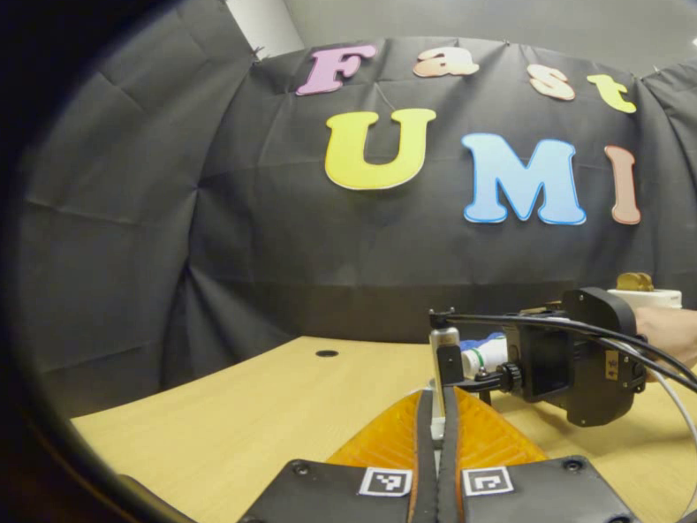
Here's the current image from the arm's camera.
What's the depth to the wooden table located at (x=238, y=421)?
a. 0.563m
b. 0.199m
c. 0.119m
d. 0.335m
d. 0.335m
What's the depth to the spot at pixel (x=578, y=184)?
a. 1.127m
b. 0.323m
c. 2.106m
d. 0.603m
d. 0.603m
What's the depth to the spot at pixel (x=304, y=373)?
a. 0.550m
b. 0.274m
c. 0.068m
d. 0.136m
a. 0.550m
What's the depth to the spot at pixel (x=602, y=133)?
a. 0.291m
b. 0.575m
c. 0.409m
b. 0.575m
